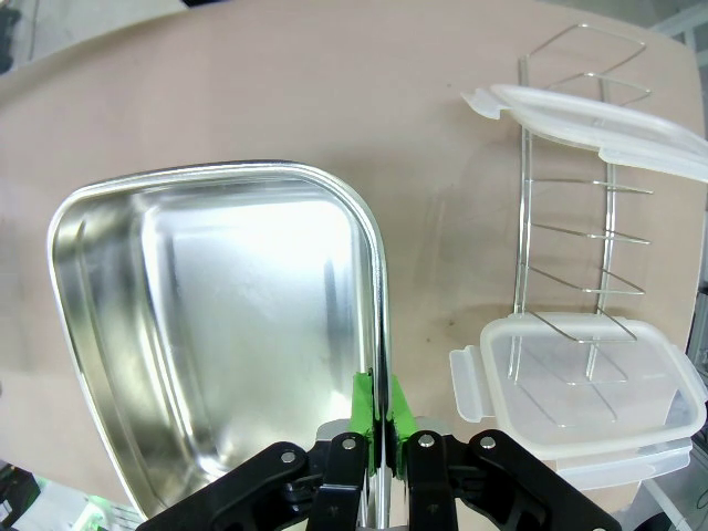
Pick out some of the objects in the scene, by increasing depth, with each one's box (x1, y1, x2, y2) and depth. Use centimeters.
clear plastic lid: [462, 84, 708, 183], 16.1 cm
metal wire rack: [514, 23, 653, 344], 29.3 cm
clear plastic lid: [480, 314, 708, 459], 36.2 cm

